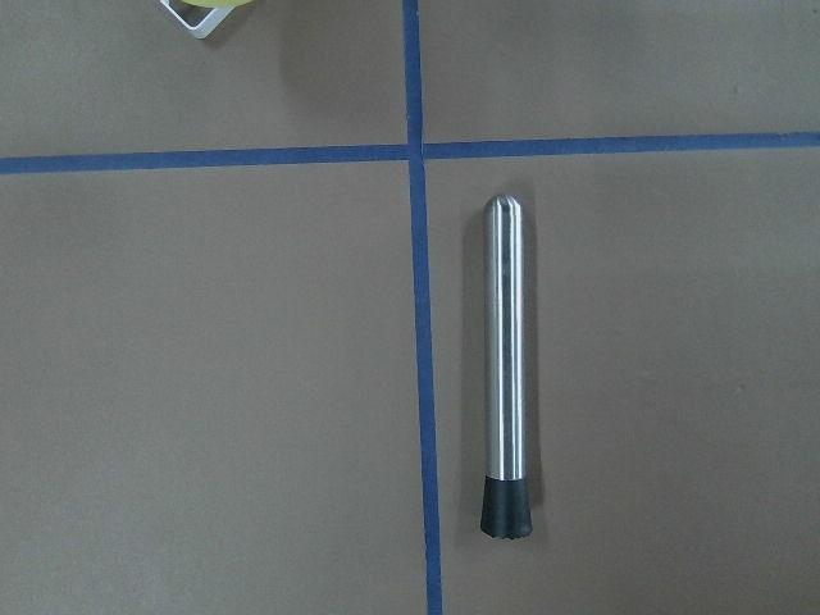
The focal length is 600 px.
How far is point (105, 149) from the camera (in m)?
0.364
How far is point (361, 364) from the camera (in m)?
0.379
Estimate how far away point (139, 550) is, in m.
0.380
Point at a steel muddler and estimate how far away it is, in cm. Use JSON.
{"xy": [502, 372], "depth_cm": 37.4}
